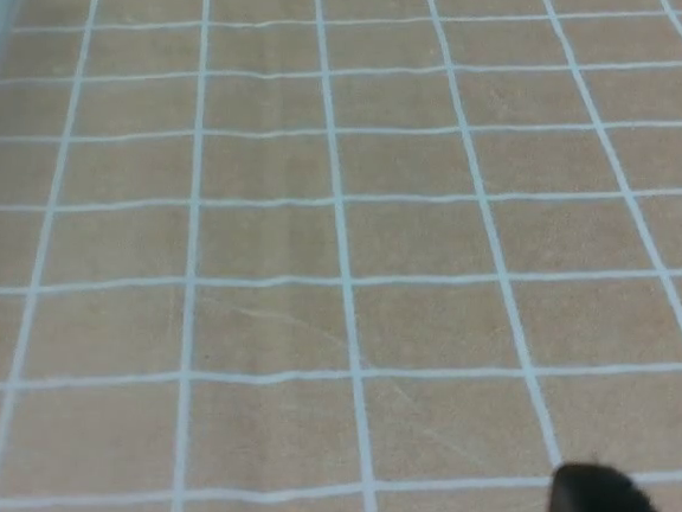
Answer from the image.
For the spot at (548, 277) versus the spot at (311, 510), the deeper object is the spot at (548, 277).
Checking the spot at (658, 154) against the spot at (468, 455), the one with less depth is the spot at (468, 455).
Between the spot at (437, 98) and the spot at (579, 106), the distance is two inches.
